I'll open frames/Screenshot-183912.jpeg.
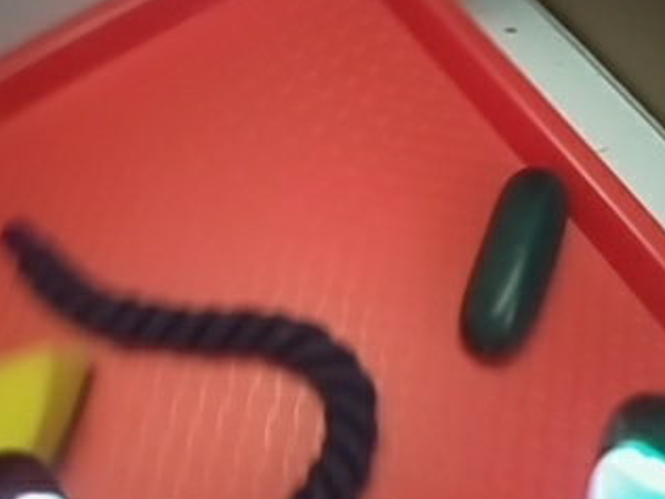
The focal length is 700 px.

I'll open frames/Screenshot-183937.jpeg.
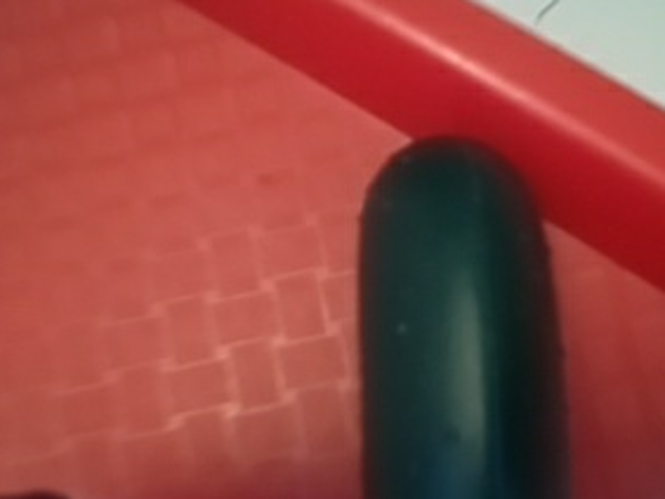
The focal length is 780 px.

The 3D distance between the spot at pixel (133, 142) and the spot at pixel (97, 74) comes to 0.6 inches.
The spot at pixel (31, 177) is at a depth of 5.8 inches.
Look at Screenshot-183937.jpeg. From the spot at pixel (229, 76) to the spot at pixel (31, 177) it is 1.6 inches.
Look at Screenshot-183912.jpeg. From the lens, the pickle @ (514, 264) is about 10.4 inches away.
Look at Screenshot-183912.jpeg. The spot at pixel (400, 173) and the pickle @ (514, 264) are 2.6 inches apart.
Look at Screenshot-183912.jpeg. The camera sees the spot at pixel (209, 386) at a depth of 10.6 inches.
